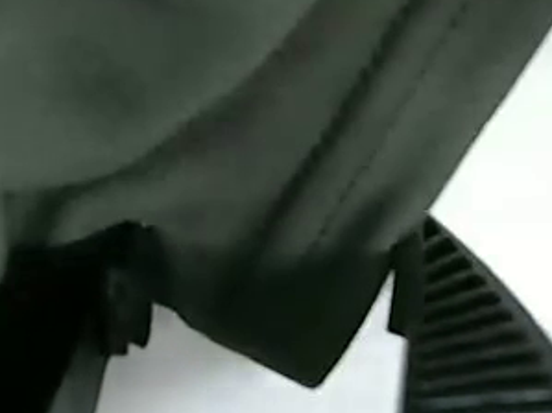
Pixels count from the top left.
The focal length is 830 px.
How far into the scene is the surface at (503, 319), counting from the camera, in inches?
=> 4.2
Can you tell how far the surface at (137, 209) is from the camera, in inches?
=> 4.5
Work out how far the surface at (436, 303) is from the camera's viewpoint. In inches, please.
=> 4.4
How far is the surface at (252, 275) from me, looking through this camera, in inches?
=> 4.8
Estimate the camera's range to the surface at (370, 358). In inches, please.
=> 5.4
